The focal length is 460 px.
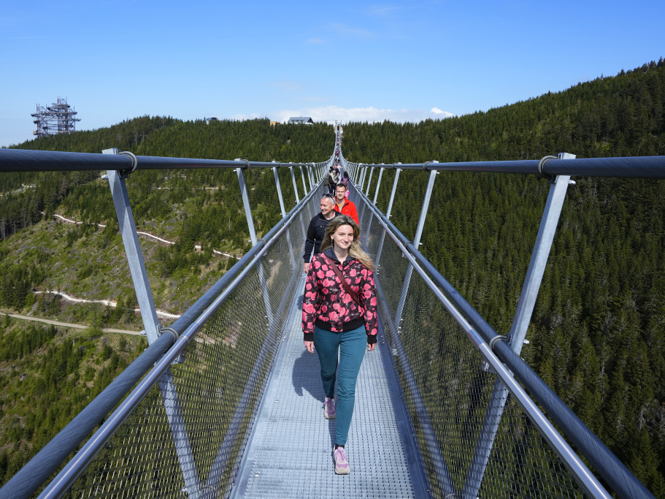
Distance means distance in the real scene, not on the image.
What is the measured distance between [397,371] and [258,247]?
1.49m

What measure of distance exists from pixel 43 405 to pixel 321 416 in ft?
275

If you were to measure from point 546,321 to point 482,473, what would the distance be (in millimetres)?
84689

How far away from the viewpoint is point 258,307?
3.35m

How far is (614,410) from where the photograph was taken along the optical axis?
6003 centimetres

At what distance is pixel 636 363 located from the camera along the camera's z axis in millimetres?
66443

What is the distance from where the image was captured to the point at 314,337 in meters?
2.82

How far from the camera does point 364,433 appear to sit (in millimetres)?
2966

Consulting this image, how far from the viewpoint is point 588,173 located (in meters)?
1.25

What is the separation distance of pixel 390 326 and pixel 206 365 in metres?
2.44

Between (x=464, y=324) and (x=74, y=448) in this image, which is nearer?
(x=74, y=448)

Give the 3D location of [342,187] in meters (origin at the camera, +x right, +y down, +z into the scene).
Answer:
(0.11, -0.67, 4.96)

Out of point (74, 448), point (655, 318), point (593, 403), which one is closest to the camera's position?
point (74, 448)

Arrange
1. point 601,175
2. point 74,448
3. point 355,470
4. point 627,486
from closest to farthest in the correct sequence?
point 627,486 → point 74,448 → point 601,175 → point 355,470

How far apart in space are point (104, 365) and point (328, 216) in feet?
284

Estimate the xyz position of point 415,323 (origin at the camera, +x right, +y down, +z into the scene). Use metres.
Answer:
(0.57, 0.51, 3.12)

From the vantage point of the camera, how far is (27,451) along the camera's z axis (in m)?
62.0

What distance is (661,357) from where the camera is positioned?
69045 mm

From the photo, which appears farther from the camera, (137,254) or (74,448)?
(137,254)

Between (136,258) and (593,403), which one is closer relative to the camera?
(136,258)

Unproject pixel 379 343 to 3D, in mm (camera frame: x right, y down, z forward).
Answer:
(448, 890, 4299)

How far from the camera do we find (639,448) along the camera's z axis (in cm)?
5160

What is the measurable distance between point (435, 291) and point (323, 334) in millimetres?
784
